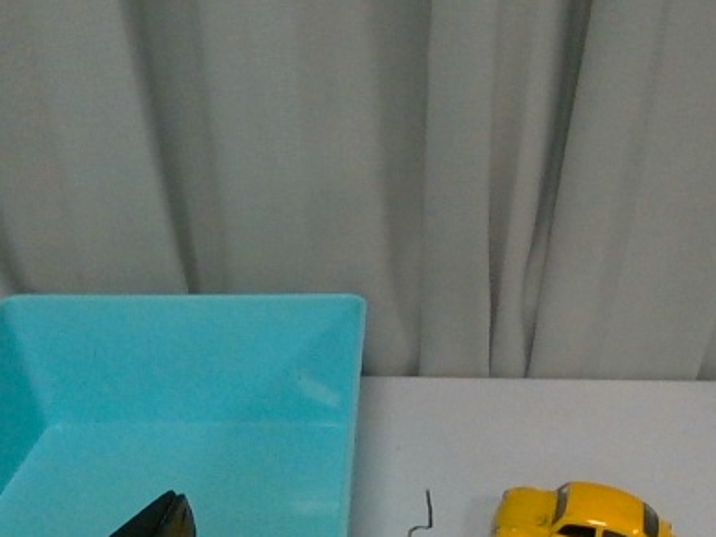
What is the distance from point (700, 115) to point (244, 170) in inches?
11.40

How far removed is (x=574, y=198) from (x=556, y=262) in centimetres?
5.1

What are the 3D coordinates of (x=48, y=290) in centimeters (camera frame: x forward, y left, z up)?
(56.1, 22.7, -1.7)

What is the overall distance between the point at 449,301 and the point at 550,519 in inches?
7.26

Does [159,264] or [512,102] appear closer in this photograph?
[512,102]

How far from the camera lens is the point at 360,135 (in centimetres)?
48.5

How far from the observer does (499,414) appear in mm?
528

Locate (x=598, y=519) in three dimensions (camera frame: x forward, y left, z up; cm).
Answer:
(37.6, -12.9, -13.4)

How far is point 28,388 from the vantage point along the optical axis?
0.510 m

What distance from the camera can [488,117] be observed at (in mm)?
452

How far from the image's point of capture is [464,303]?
529mm

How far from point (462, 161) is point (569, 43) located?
0.096 metres

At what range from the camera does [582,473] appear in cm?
46.6

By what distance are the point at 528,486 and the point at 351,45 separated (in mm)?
295

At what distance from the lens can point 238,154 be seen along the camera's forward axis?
49.3 centimetres

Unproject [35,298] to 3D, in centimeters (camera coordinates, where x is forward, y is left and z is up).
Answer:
(49.0, 20.7, -2.0)

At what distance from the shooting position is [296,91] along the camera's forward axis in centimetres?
47.0

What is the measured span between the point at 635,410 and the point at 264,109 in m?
0.337

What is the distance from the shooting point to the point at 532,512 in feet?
1.312
